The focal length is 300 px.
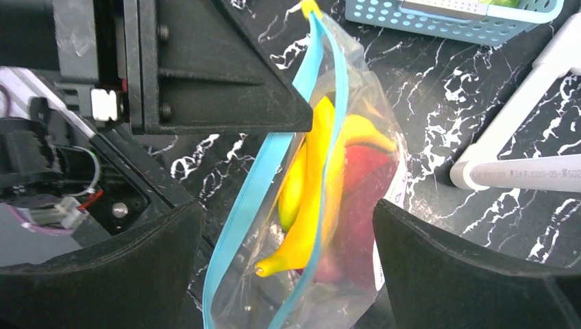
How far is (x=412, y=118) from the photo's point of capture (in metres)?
0.367

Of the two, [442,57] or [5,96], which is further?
[5,96]

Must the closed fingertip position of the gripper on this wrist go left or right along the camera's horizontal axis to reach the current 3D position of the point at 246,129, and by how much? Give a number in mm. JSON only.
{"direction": "left", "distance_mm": 19}

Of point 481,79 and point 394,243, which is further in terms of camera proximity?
point 481,79

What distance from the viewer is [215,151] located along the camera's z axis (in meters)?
0.390

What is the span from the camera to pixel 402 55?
372mm

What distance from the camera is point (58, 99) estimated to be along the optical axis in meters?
0.416

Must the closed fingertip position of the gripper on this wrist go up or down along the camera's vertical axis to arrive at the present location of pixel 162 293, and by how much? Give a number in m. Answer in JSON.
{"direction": "down", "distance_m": 0.024}

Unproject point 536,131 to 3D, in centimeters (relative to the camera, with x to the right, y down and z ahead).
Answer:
(29.4, -4.3, 35.3)

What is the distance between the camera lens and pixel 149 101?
0.109m

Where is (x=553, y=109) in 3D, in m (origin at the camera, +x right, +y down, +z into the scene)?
(0.314, -0.070, 0.352)

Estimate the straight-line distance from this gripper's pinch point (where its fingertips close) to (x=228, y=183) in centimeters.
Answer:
25.0

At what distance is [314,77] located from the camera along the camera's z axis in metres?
0.160

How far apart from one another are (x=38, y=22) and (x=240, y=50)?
71mm

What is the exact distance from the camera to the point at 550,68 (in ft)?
1.073

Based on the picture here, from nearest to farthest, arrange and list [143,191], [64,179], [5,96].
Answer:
[64,179], [143,191], [5,96]

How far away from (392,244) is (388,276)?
16mm

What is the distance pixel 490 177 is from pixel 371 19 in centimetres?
22.5

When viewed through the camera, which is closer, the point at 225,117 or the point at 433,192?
the point at 225,117

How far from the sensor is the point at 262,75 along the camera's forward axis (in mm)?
139

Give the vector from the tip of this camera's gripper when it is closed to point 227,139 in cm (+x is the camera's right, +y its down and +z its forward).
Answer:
(-8.1, -5.6, 24.0)

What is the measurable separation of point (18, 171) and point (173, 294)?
0.881ft

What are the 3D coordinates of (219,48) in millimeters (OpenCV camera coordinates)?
(-31, -52, 128)

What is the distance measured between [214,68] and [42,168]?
268 mm

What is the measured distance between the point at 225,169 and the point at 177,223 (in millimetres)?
278

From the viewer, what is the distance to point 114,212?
396 millimetres

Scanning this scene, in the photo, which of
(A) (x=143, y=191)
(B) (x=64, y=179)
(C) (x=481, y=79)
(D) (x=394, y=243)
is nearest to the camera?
(D) (x=394, y=243)
